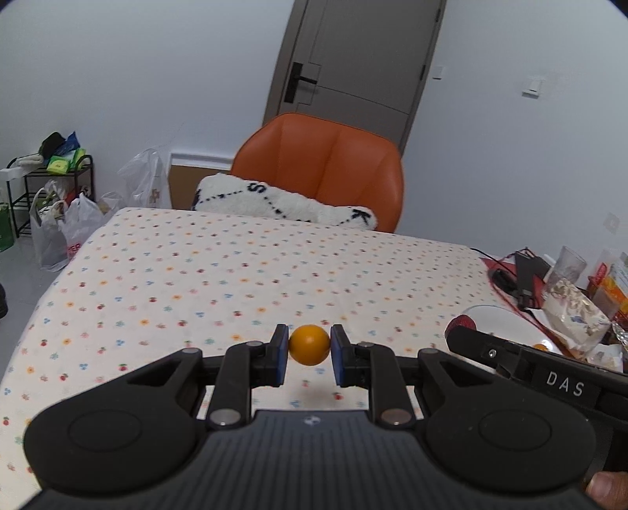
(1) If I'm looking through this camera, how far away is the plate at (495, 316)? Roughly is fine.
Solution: Around 13 inches
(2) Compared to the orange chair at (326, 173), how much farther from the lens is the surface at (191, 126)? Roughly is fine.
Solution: Around 23 inches
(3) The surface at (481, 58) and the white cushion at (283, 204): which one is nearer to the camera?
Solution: The white cushion at (283, 204)
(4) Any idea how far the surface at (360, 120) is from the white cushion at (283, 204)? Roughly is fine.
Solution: Around 45 inches
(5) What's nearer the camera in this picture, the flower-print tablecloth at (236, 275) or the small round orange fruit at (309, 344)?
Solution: The small round orange fruit
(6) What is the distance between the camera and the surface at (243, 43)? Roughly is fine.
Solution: Around 47 inches
